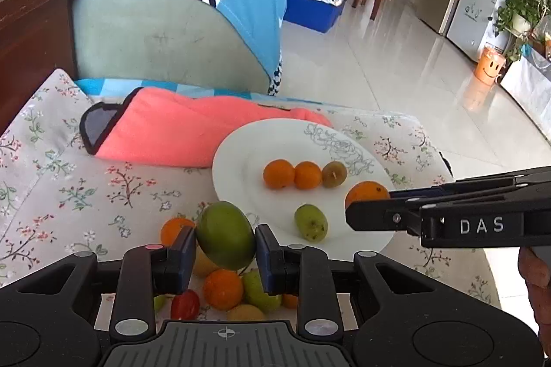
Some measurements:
Would a small pan to the right move the pink towel at column 163, row 128 closer to the edge of the picture?
a) no
b) yes
-> b
If the gripper is at the image centre, which way, left or right, must it move in the image to get away from the pink towel at column 163, row 128?
a) left
b) right
-> b
